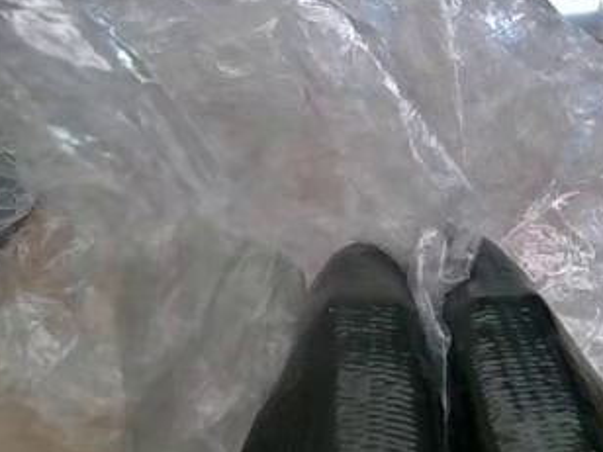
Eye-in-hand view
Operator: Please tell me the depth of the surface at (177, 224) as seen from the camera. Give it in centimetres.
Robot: It's roughly 11 cm from the lens.
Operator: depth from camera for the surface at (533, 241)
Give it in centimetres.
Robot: It's 11 cm away.
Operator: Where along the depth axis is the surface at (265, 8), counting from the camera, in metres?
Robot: 0.12 m, roughly.
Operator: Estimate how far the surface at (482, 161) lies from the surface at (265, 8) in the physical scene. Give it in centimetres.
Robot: Somewhere around 4 cm.
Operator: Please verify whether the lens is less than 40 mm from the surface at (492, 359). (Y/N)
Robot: N
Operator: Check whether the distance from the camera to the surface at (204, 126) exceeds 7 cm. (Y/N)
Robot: Y
